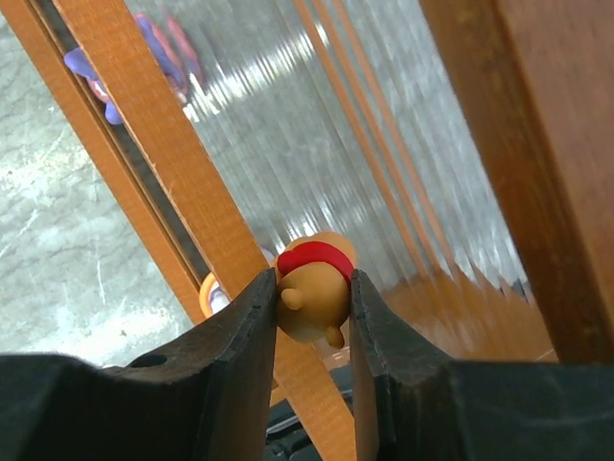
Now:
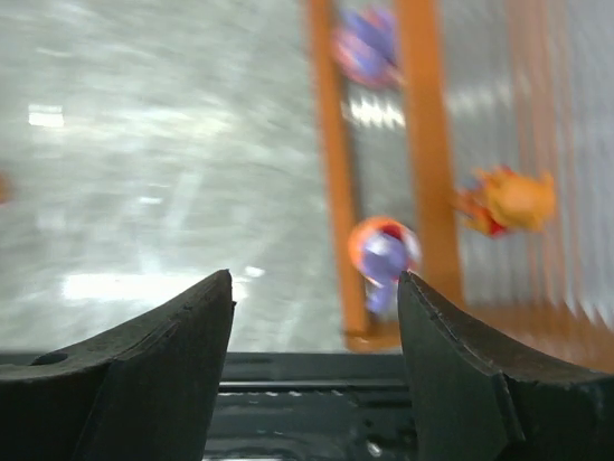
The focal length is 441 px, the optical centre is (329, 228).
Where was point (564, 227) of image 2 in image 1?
[420, 182]
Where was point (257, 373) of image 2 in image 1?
out of view
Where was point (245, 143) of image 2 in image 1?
[22, 233]
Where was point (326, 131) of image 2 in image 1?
[111, 186]
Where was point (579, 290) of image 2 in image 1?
[458, 237]
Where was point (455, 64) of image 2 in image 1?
[237, 48]
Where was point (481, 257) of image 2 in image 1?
hidden
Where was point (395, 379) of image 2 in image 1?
hidden
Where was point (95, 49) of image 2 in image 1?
out of view
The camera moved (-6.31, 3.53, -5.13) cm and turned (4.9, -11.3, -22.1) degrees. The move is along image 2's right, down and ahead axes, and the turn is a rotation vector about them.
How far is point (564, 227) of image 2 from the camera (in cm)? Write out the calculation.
In image 1: (420, 182)
Lens distortion: small
Without the rotation = (420, 182) rotated by (-4.9, 11.3, 22.1) degrees = (518, 275)
Disparity in y = 275 − 227 = 48 px
Pixels from centre = 275 − 228 = 47 px
Depth = (focal length × move down − pixels from centre × move ahead) / disparity = (441 × 3.53 − 47 × (-5.13)) / 48 = (1556.73 − (-241.11)) / 48 = 1797.84 / 48 = 37.5 cm
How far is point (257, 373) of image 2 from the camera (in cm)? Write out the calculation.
In image 1: out of view, so can't triangulate
Depth ≈ 39.3 cm
